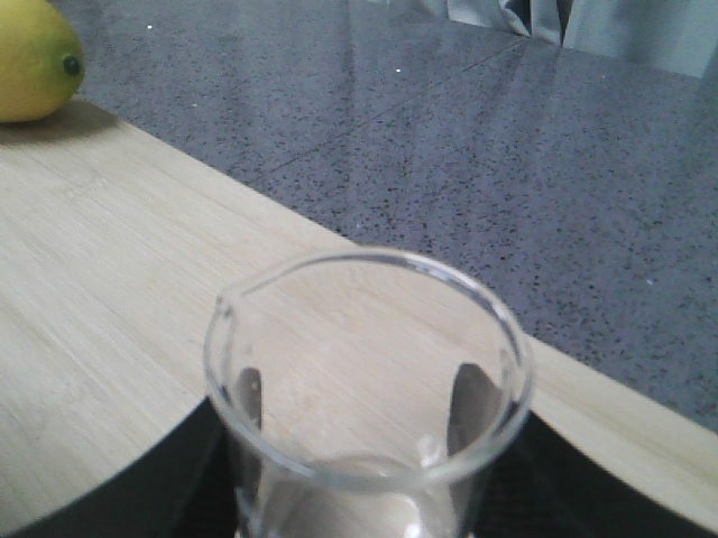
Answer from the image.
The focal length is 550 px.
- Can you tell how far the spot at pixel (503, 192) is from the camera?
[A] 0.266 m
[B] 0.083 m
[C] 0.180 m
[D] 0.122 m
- [A] 0.266 m
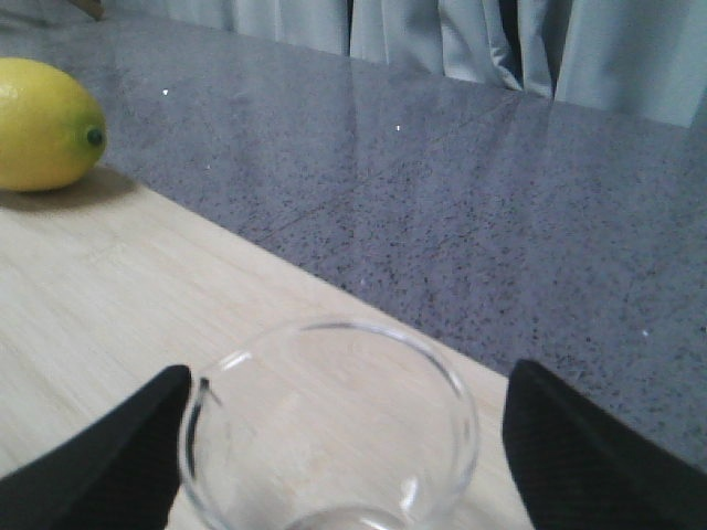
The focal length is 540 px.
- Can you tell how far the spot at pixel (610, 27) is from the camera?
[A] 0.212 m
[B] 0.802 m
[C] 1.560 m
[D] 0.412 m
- [D] 0.412 m
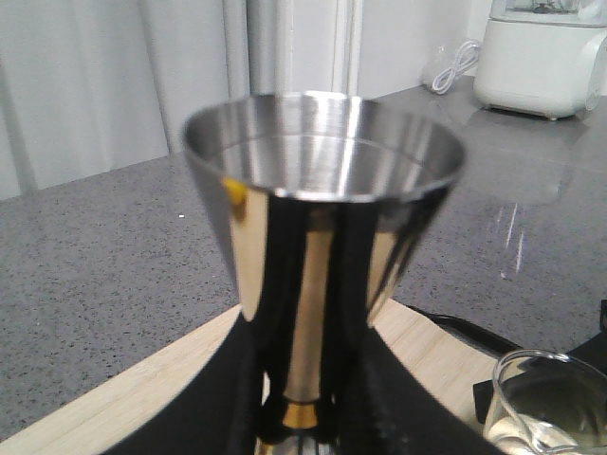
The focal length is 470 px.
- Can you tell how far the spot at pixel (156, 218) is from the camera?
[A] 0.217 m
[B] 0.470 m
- [B] 0.470 m
